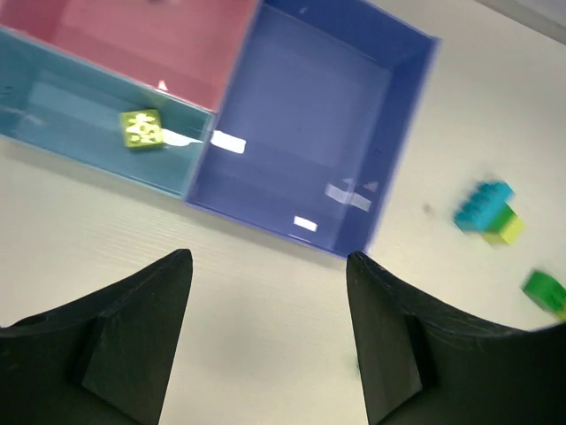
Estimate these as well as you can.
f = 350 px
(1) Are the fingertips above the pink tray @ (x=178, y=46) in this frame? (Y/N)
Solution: N.
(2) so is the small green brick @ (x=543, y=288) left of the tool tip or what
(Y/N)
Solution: N
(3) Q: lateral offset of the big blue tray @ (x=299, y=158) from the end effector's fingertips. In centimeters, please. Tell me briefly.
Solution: Should be 2.5 centimeters to the right.
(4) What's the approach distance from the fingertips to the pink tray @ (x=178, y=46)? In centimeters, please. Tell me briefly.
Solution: About 25.7 centimeters along the axis.
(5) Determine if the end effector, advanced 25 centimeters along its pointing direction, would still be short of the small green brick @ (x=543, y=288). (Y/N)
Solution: N
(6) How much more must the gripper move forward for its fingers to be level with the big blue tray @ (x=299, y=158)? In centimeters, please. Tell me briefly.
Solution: Estimated 19.6 centimeters.
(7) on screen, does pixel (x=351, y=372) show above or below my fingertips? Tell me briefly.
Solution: Pixel (x=351, y=372) appears below the fingertips in the photo.
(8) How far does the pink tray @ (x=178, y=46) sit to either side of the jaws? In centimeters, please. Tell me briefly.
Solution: Around 9.4 centimeters to the left.
